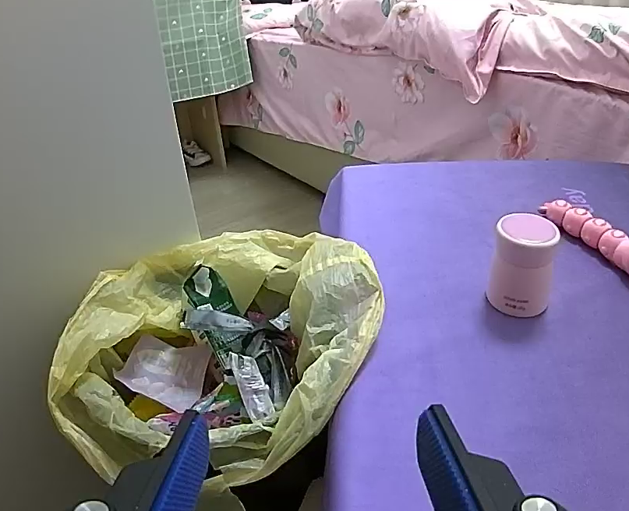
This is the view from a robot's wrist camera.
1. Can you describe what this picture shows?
Two gripper fingers reach into a bedroom scene with a trash bin lined with a yellow bag, a purple-covered table holding a pink container and a pink segmented object, and a bed with pink floral bedding behind.
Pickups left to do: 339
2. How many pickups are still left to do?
339 pickups
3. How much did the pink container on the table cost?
The photo doesn't show what it cost, so I can't tell.
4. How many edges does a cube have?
12 edges
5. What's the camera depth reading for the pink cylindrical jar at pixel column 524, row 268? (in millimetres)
330 mm
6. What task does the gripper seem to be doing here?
It may be tidying the tabletop, perhaps by picking something up or throwing something away, though nothing is held yet.
